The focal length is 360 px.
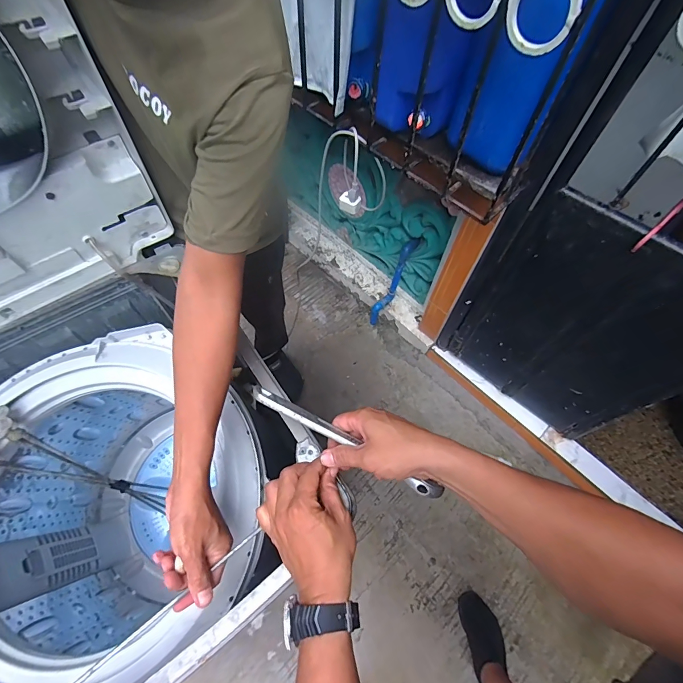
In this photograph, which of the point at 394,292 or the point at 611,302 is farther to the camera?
the point at 394,292

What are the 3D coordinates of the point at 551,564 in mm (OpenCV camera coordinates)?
(189, 201, 329)

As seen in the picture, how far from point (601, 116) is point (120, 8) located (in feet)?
2.324

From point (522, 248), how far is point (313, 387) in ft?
2.685

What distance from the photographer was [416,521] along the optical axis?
113.5 centimetres

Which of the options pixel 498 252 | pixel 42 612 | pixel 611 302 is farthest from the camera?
pixel 498 252

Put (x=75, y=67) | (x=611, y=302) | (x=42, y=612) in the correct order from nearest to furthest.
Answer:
(x=75, y=67)
(x=42, y=612)
(x=611, y=302)

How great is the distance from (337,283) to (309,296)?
0.442ft

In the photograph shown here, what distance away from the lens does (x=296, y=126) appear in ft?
4.368

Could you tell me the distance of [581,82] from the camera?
596 mm

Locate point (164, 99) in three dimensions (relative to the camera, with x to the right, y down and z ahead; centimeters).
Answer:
(-18.2, -24.8, 37.4)

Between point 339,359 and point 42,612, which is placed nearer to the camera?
point 42,612

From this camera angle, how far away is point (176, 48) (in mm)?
326

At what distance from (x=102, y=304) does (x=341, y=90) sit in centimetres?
64.2

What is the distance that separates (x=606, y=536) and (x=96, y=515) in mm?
953

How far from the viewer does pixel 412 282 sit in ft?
4.489

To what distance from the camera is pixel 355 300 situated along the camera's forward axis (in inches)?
59.97

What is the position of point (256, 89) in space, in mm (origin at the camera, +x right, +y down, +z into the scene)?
(-78, -231, 335)

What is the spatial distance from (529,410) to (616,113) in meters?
0.882

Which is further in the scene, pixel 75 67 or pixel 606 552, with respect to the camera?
pixel 75 67

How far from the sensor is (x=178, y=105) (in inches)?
14.44

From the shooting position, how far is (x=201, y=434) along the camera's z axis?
1.328 ft

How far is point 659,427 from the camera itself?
1.367m
